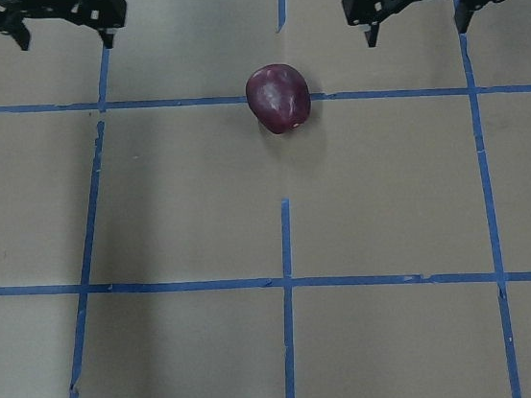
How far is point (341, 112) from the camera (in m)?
0.870
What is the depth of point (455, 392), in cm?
72.6
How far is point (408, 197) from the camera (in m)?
0.824
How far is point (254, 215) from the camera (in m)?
0.821
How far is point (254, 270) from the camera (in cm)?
79.5
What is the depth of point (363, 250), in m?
0.796
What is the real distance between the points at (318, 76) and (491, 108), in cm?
22.7
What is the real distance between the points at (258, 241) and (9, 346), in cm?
31.1
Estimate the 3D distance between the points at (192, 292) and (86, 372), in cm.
14.4
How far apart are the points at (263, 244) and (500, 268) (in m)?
0.277
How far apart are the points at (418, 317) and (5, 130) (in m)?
0.573
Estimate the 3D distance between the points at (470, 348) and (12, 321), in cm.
52.4
